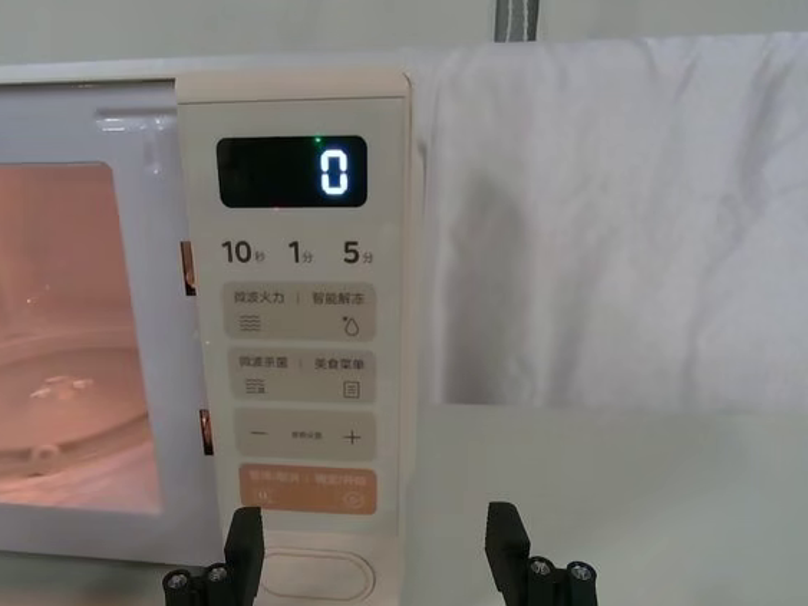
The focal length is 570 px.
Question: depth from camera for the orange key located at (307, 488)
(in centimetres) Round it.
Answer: 24 centimetres

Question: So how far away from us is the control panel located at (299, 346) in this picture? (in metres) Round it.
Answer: 0.22 metres

